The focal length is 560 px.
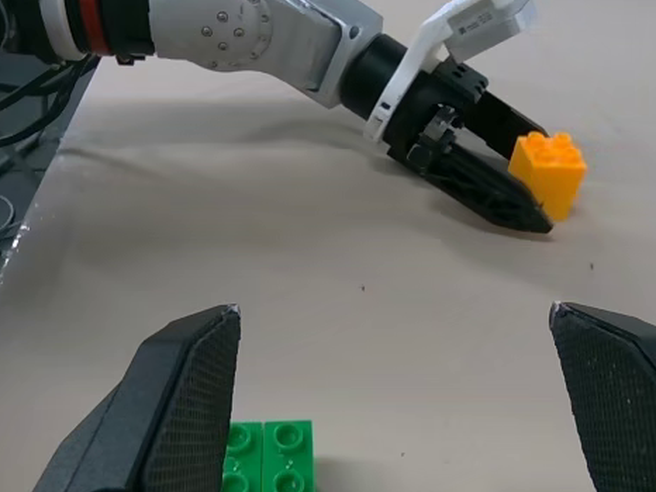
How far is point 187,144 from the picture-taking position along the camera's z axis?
0.357 metres

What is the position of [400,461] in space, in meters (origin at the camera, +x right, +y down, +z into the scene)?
(0.026, 0.079, 0.199)

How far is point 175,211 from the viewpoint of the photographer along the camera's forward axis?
1.006 ft

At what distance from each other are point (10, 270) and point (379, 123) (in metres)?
0.202

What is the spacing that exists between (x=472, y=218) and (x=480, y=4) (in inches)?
4.40

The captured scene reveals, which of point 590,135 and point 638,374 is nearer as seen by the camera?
point 638,374

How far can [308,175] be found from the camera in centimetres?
33.6

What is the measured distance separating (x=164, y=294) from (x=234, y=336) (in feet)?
0.565

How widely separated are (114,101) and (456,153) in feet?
0.804

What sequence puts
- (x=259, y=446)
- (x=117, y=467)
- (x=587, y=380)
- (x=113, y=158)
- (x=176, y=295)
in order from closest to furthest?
(x=117, y=467), (x=587, y=380), (x=259, y=446), (x=176, y=295), (x=113, y=158)

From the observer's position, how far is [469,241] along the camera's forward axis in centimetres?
29.9

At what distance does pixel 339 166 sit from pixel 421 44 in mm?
88

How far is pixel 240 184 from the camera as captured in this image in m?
0.326

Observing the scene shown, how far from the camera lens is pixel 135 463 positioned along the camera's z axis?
60 millimetres

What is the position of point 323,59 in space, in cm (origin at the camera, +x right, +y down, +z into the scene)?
(-0.3, -10.5, 31.4)

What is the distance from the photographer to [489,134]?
1.122 ft

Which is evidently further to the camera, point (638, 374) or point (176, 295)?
point (176, 295)

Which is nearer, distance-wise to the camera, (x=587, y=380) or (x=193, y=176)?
(x=587, y=380)

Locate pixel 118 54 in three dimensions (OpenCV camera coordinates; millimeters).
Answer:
(-113, -104, 306)

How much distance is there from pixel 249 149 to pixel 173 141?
5.0 centimetres

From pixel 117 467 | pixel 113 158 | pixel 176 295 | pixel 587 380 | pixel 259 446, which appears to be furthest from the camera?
pixel 113 158

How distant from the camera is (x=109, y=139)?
1.178 feet

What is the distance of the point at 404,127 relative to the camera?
0.307 m
